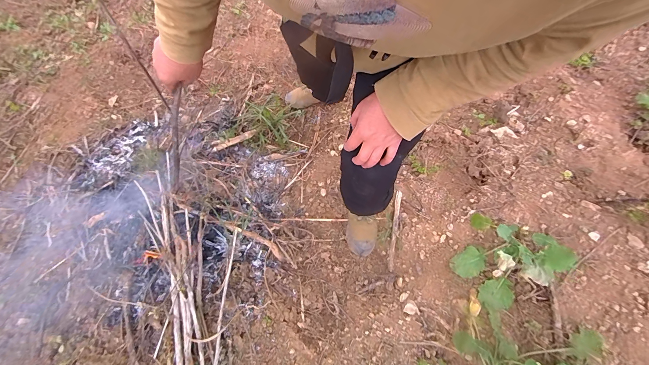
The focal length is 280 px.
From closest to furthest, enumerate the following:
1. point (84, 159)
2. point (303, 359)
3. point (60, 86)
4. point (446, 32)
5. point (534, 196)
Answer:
point (446, 32), point (303, 359), point (534, 196), point (84, 159), point (60, 86)

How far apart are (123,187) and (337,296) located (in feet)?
2.66

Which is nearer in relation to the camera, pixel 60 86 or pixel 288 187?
pixel 288 187

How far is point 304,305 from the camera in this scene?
2.616 ft

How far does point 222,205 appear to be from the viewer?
34.79 inches

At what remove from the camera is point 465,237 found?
30.37 inches

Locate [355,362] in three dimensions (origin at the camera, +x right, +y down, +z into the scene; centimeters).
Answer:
(7.9, 45.0, 70.2)

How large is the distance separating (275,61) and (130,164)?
2.379ft

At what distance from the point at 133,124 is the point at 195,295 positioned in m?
0.80

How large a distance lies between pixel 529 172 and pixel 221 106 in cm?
113.4

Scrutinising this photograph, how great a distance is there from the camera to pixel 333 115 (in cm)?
112.1

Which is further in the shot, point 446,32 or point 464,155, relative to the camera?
point 464,155

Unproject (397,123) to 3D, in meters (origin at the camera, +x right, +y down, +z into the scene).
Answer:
(0.111, -0.091, 0.429)

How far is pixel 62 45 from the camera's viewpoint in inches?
61.12

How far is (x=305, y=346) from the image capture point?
733 mm

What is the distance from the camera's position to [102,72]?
1.37 meters

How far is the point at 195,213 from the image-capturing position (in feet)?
2.89

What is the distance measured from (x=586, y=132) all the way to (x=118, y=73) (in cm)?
194.0

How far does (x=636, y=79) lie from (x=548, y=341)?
39.60 inches

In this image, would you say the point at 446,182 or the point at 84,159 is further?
the point at 84,159

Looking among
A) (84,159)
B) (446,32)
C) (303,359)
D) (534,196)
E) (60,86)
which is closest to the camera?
(446,32)

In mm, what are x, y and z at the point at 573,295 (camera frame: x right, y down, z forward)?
(622, 282, 700)

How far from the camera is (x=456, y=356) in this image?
681mm
